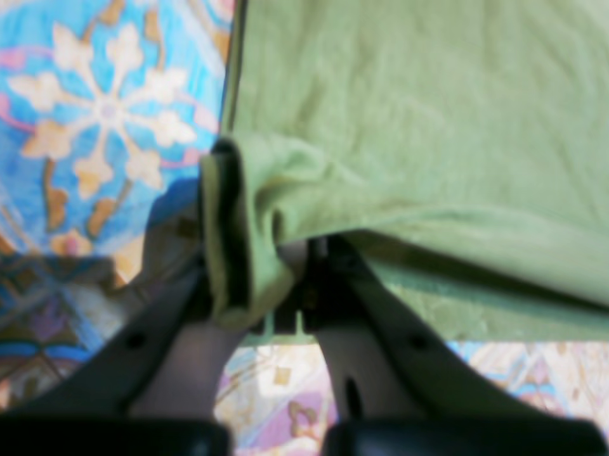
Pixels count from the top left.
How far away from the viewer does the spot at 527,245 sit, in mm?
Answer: Approx. 191 millimetres.
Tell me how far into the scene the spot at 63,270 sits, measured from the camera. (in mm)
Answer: Approx. 114 millimetres.
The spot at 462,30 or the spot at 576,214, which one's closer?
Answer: The spot at 462,30.
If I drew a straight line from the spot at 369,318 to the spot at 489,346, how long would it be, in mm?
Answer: Approx. 142 millimetres.
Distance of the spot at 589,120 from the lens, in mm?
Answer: Approx. 231 millimetres.
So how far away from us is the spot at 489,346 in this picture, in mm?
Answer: Approx. 181 millimetres.
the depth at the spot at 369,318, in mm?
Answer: Approx. 73 millimetres.
